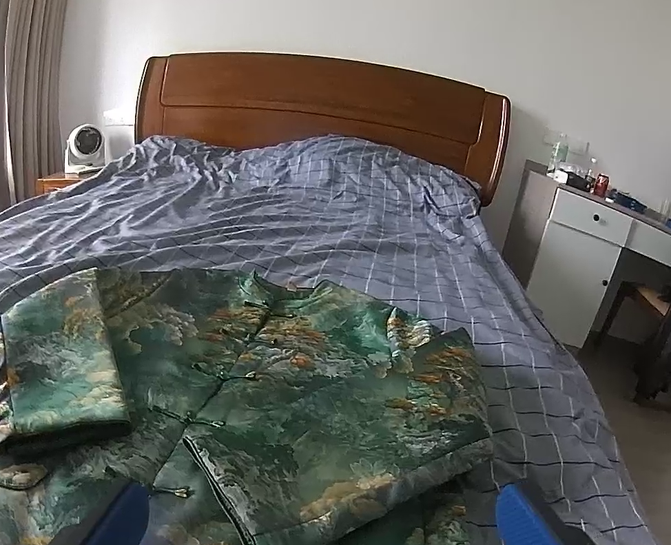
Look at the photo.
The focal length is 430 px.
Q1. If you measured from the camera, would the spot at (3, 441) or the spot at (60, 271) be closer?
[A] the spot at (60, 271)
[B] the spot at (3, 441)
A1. B

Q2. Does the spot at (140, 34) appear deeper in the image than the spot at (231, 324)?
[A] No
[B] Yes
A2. B

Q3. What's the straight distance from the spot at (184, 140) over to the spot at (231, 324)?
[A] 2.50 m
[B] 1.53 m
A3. B

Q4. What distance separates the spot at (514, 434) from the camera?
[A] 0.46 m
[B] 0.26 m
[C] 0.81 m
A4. A

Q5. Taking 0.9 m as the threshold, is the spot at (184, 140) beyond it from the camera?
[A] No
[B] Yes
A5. B

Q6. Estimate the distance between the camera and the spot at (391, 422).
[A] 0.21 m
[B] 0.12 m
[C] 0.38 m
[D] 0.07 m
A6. C

